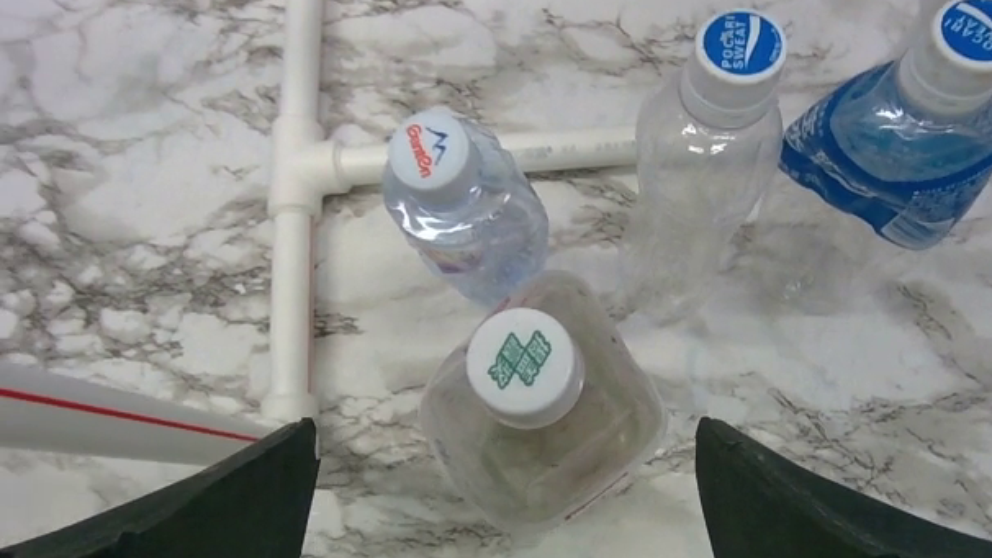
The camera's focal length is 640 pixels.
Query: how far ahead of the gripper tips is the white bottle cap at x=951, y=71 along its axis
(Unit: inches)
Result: 4.7 inches along the approach axis.
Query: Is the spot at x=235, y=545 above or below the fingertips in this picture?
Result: In the picture, the spot at x=235, y=545 is below the fingertips.
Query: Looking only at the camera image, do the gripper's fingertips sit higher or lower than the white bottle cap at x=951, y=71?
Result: In the camera image, the gripper's fingertips appear lower than the white bottle cap at x=951, y=71.
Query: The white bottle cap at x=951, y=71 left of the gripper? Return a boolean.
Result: False
